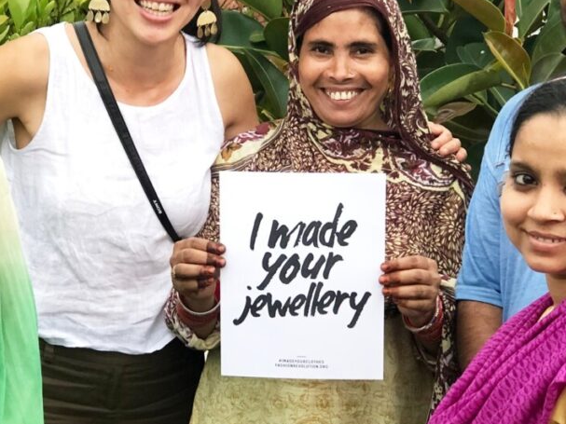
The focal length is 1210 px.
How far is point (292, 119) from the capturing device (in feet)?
9.23

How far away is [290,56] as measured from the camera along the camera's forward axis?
110 inches

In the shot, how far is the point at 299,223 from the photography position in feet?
8.56

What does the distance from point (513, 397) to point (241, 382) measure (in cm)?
91

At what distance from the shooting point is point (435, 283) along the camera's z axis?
2.61 metres

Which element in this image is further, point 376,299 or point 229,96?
point 229,96

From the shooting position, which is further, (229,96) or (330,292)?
(229,96)

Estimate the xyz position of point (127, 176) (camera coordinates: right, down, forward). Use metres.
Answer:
(-0.37, -0.09, 2.90)

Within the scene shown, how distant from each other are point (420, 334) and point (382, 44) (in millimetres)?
650

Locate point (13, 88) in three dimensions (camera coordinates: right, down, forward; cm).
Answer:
(-64, -29, 287)

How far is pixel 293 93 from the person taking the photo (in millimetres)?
2801

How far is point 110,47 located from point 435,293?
1.03 metres

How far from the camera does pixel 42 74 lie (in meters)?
2.90

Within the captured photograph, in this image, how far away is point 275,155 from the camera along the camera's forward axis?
2.82 meters

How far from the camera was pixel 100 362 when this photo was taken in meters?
2.95

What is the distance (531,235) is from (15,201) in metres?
1.40

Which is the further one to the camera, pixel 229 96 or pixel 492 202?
pixel 229 96

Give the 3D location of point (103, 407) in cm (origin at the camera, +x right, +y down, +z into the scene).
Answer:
(-44, 48, 299)

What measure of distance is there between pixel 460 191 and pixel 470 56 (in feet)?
2.59

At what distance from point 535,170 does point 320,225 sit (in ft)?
2.20

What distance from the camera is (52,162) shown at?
2888 mm
